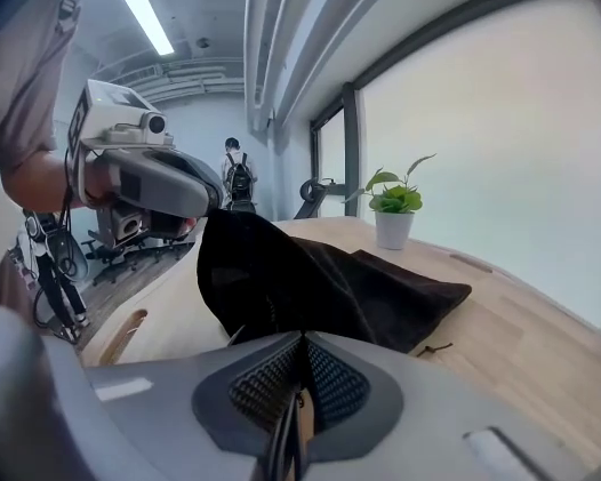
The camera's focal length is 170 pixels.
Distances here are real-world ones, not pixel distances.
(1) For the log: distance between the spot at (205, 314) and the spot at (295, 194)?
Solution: Approximately 2130 mm
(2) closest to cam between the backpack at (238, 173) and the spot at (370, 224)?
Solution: The spot at (370, 224)
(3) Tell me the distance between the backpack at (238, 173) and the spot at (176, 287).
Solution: Approximately 1932 mm
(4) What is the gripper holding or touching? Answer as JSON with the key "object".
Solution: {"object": "dark fabric"}
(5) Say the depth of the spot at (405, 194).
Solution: Approximately 379 mm
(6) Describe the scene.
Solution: A dark piece of fabric lies on a light wooden table, with one hand-held gripper in the foreground and another reaching in from the left. A small potted plant stands on the table beside a large frosted window. People and office chairs are visible in the room behind.
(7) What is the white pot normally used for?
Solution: Holding a plant
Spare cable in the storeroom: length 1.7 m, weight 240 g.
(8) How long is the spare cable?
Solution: 1.7 m
